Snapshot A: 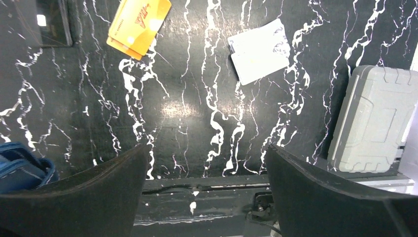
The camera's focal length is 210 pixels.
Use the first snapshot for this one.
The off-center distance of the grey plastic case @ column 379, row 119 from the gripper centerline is 312 mm right.
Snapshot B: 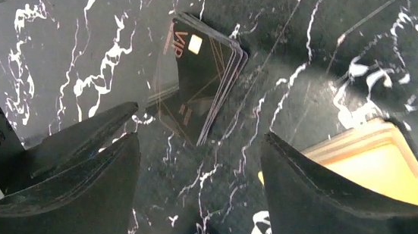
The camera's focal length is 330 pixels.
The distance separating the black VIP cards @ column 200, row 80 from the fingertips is 87 mm.
